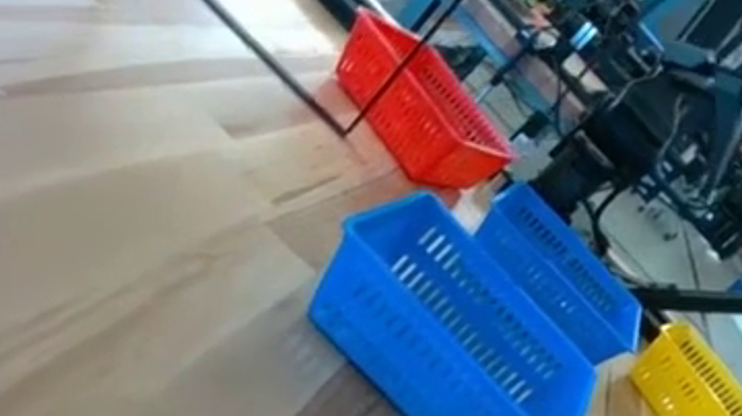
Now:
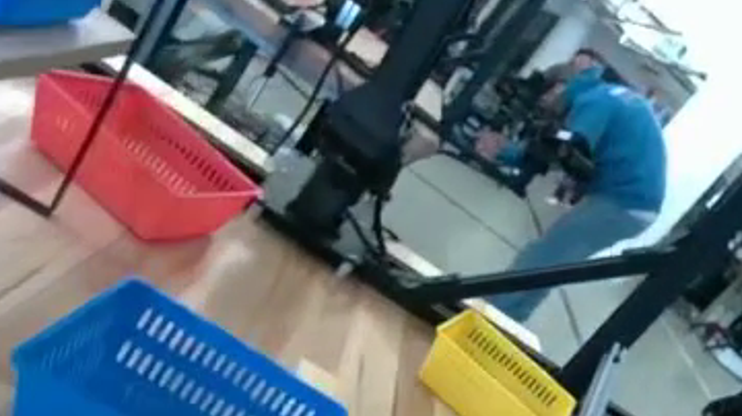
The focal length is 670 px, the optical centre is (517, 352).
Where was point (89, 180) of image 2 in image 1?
[378, 118]
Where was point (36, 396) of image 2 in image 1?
[351, 268]
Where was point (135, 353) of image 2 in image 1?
[409, 267]
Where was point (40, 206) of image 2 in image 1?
[338, 128]
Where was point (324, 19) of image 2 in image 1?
[556, 40]
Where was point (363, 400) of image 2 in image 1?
hidden
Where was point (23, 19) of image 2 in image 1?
out of view
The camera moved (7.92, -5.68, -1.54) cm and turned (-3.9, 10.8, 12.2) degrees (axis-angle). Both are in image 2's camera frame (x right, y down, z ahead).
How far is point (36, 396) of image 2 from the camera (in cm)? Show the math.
Match in image 1: (351, 268)
Lens distortion: too large to triangulate
Depth by eye ~ 30.6 cm
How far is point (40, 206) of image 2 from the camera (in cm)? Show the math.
Match in image 1: (338, 128)
Lens distortion: too large to triangulate
Depth by eye ~ 47.6 cm
